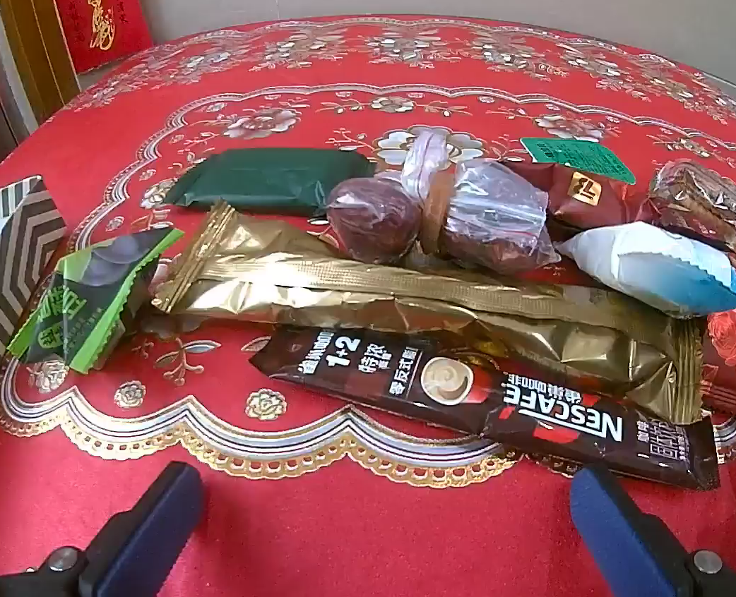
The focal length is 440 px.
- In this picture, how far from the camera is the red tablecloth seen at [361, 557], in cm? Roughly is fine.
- About 10 centimetres from the camera.
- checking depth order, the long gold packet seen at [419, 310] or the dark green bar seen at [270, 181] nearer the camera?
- The long gold packet is the nearer one.
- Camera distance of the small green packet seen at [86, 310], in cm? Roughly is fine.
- The camera is 12 centimetres from the small green packet seen at [86, 310].
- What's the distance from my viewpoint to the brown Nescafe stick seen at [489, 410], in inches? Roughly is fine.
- Estimated at 4 inches.
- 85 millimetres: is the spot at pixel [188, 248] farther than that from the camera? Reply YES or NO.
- YES
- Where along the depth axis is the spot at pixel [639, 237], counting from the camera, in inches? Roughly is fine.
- The depth is 4 inches.
